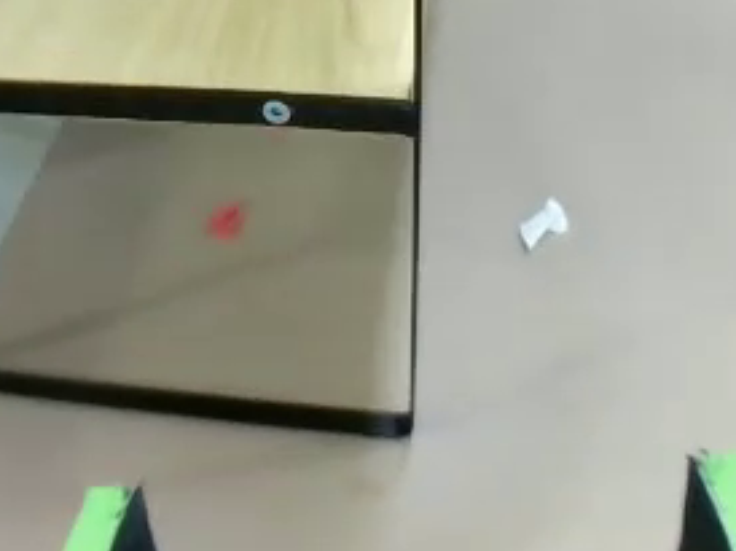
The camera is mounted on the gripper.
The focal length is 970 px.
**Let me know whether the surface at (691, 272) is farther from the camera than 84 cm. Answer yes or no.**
No.

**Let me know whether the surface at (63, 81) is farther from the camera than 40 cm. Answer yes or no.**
No.

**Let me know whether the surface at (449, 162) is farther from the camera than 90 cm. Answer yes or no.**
No.

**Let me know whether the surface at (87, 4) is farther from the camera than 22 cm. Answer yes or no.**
Yes.

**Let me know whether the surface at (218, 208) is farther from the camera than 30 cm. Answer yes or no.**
Yes.

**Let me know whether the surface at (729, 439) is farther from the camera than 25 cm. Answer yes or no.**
Yes.

